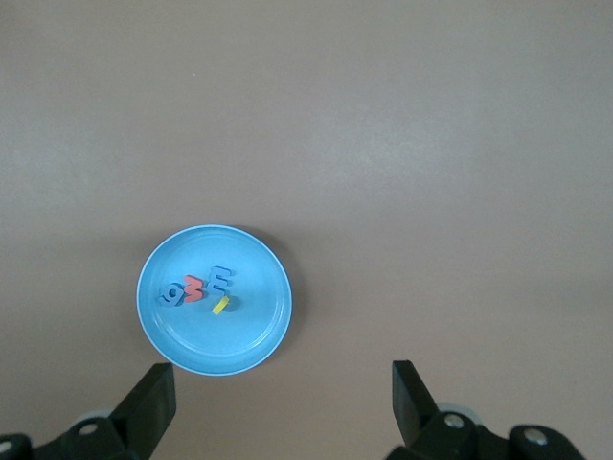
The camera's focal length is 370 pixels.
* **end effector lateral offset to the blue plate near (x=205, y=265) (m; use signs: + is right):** -0.12
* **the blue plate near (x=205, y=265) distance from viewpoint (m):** 0.48
